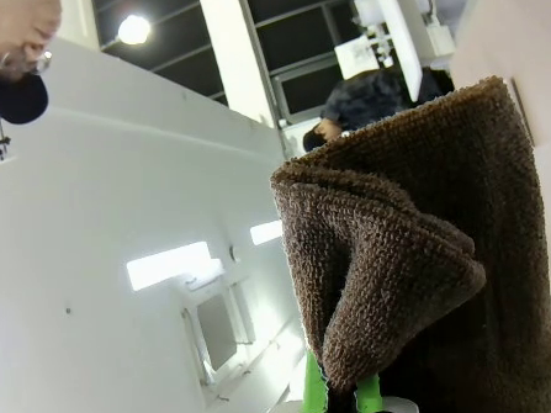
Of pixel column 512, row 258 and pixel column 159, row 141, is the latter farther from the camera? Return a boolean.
True

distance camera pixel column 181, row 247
298 cm

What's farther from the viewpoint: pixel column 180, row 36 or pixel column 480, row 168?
Pixel column 180, row 36

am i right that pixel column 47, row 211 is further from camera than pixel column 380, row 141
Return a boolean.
True

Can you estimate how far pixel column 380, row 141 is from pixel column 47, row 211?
213 cm

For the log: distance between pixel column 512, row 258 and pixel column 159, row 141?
320 cm

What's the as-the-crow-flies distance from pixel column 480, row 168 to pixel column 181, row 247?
296 cm

